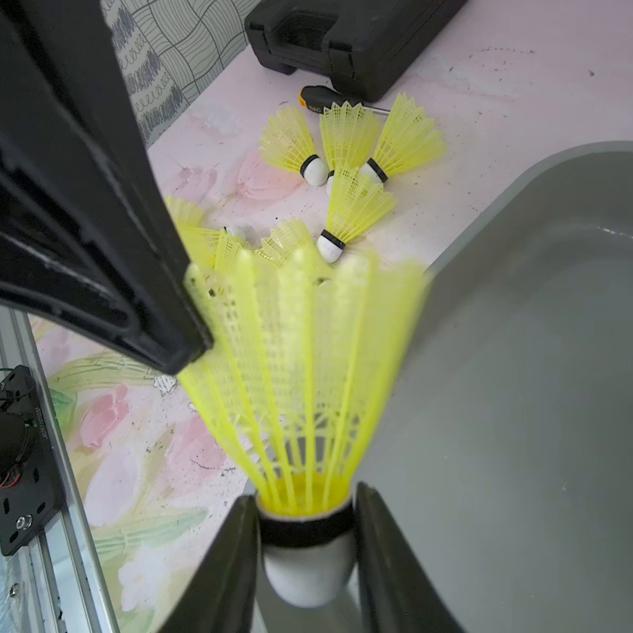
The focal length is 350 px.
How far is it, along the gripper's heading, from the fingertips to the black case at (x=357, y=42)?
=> Around 37.3 cm
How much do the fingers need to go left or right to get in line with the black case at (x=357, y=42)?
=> 5.3 cm to the right
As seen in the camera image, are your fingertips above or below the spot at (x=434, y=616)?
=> Above
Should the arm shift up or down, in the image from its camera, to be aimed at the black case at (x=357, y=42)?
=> Up
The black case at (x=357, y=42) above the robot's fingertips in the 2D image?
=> Yes
